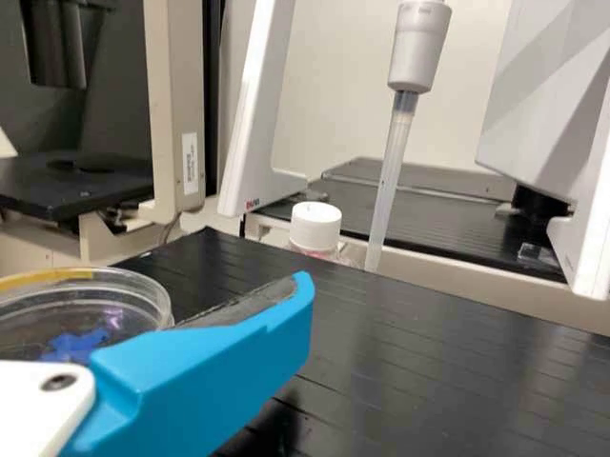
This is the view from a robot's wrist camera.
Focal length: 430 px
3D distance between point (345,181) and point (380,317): 16.9 inches.
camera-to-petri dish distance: 8.4 inches.
